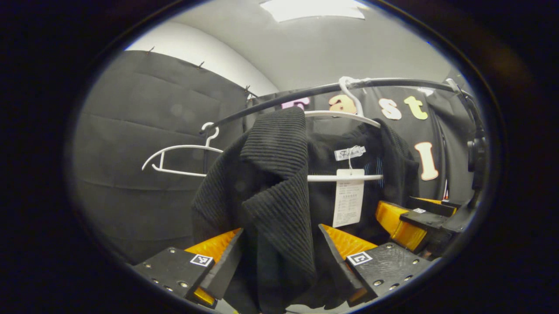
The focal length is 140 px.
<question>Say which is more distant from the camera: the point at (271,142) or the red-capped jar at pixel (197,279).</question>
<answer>no red-capped jar visible</answer>
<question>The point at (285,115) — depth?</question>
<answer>13.6 cm</answer>
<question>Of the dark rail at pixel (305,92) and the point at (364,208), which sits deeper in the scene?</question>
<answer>the dark rail at pixel (305,92)</answer>
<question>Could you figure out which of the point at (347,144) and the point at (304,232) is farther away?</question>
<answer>the point at (347,144)</answer>
